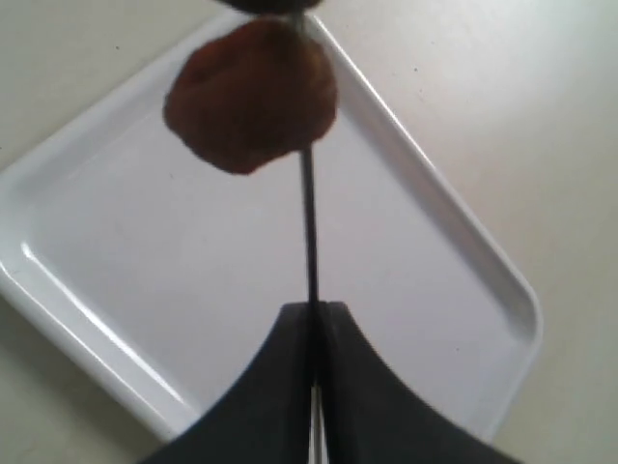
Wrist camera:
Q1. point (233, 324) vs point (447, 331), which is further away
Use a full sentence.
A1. Of point (233, 324) and point (447, 331), the one farther from the camera is point (447, 331).

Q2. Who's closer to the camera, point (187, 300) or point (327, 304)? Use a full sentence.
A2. Of point (187, 300) and point (327, 304), nearest the camera position is point (327, 304).

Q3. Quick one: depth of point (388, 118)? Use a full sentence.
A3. Point (388, 118) sits 27.1 centimetres from the camera.

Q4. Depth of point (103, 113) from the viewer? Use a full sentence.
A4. Measured from the camera, point (103, 113) is 20.5 centimetres away.

